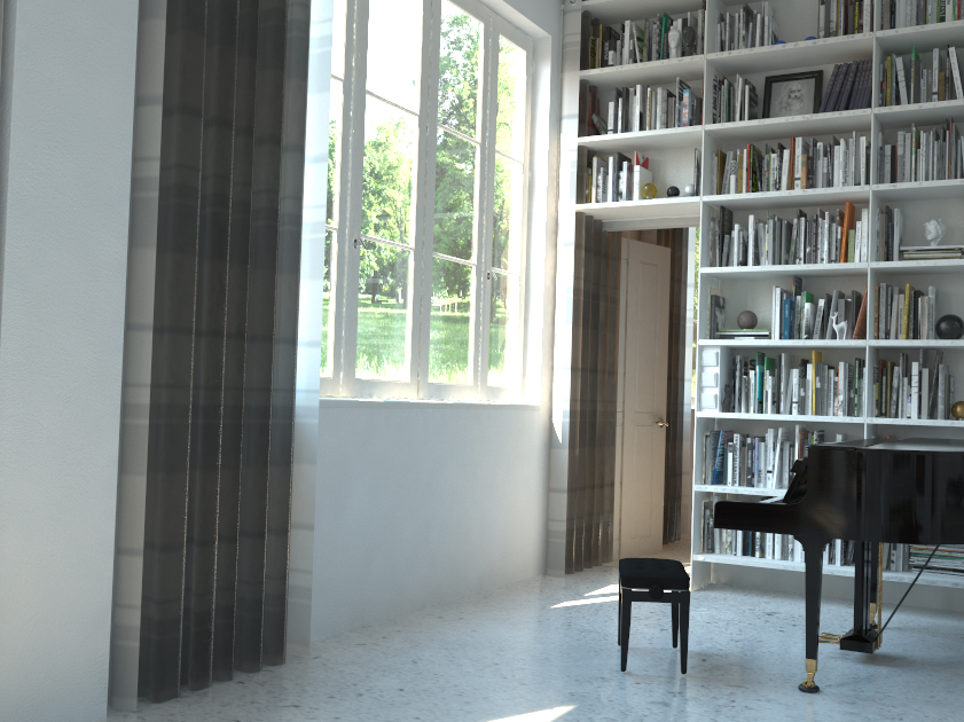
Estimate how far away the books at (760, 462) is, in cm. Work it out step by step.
Endpoints: (760, 436), (759, 488)
Physical size ~ 26.4 cm
Size in pixels = sqrt((760 - 759)**2 + (488 - 436)**2) = 52 px
Focal length ~ 1020 px
Distance = focal length * physical size / size in pixels = 1020 * 26.4 / 52 = 517.8 cm
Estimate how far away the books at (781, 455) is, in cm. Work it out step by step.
Endpoints: (781, 427), (780, 489)
Physical size ~ 31.4 cm
Size in pixels = sqrt((781 - 780)**2 + (489 - 427)**2) = 62 px
Distance = focal length * physical size / size in pixels = 1020 * 31.4 / 62 = 516.6 cm
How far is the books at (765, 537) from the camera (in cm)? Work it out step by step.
Endpoints: (766, 498), (766, 559)
Physical size ~ 30.7 cm
Size in pixels = 559 - 498 = 61 px
Distance = focal length * physical size / size in pixels = 1020 * 30.7 / 61 = 513.3 cm
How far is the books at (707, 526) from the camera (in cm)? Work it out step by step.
Endpoints: (707, 500), (707, 553)
Physical size ~ 27.8 cm
Size in pixels = 553 - 500 = 53 px
Distance = focal length * physical size / size in pixels = 1020 * 27.8 / 53 = 535.0 cm
